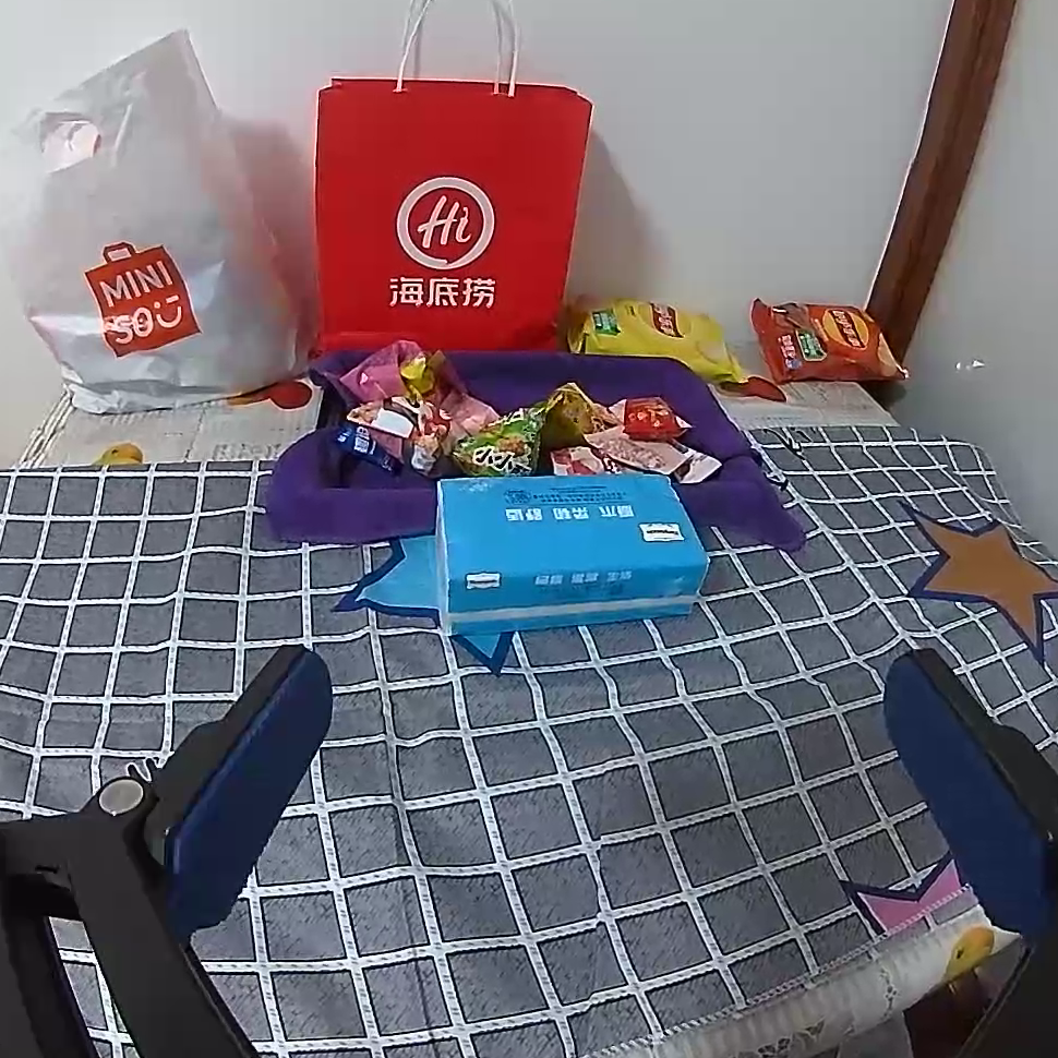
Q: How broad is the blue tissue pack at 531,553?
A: 0.094 m
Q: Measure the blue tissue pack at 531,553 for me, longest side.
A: 0.157 m
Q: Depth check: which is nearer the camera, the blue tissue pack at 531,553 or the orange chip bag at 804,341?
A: the blue tissue pack
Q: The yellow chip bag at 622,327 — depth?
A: 0.679 m
